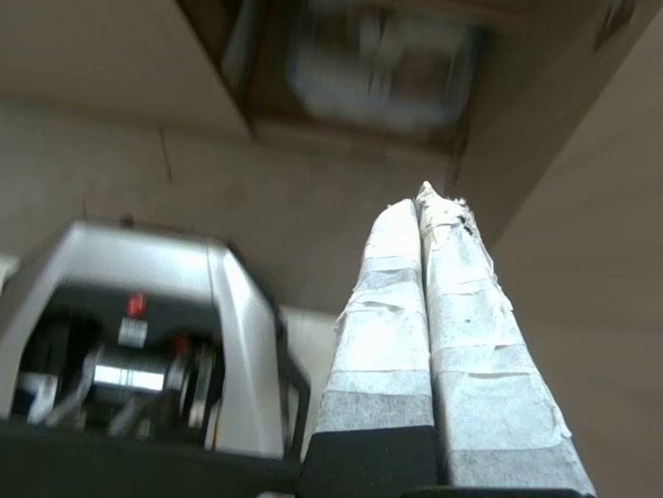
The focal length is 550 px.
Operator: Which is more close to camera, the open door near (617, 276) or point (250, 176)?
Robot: The open door near (617, 276) sits closer.
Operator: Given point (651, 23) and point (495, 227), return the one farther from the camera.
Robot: point (495, 227)
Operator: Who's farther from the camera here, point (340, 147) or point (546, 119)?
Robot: Point (340, 147) is farther.
